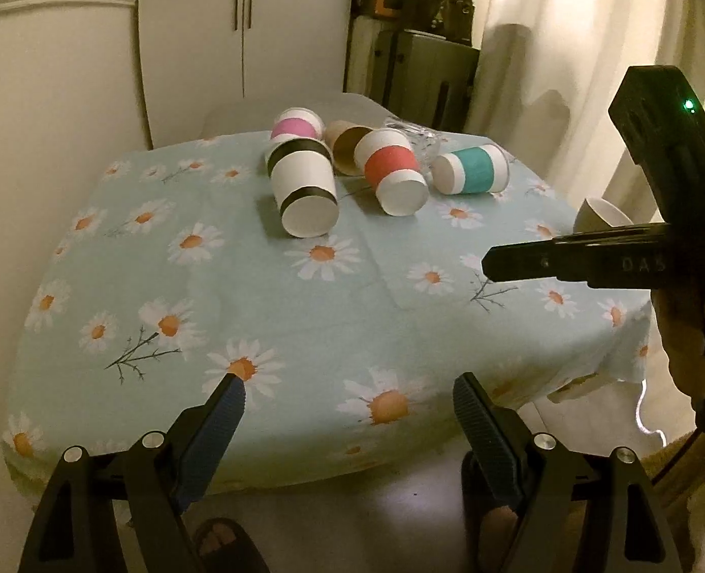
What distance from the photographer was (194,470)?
0.068 meters

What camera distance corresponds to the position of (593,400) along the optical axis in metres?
0.647

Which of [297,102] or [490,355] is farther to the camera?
[297,102]

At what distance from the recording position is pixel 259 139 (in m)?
0.468

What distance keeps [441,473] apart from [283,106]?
3.142ft

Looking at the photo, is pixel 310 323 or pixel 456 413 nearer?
pixel 456 413

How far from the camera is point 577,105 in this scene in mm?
712

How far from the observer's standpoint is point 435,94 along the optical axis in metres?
1.026

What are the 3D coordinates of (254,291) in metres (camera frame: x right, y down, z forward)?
(-0.081, 0.004, 0.249)

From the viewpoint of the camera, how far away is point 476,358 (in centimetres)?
22.5

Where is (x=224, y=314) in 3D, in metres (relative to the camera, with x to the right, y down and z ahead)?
(-0.100, 0.021, 0.232)

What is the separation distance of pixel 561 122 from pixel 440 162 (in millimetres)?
833

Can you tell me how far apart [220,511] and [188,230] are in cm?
48.8

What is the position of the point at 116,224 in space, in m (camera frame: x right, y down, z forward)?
(-0.284, -0.077, 0.296)

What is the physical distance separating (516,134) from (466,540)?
46.26 inches

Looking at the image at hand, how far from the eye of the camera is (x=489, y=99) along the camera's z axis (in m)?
0.940

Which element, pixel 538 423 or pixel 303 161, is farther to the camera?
pixel 538 423

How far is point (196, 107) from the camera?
3.969 ft

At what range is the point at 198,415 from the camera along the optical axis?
83 mm

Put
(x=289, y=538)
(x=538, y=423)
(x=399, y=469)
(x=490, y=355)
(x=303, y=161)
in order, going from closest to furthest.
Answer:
(x=490, y=355), (x=303, y=161), (x=289, y=538), (x=399, y=469), (x=538, y=423)

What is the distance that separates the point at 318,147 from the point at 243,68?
51.41 inches

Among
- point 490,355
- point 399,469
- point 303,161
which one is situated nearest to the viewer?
point 490,355
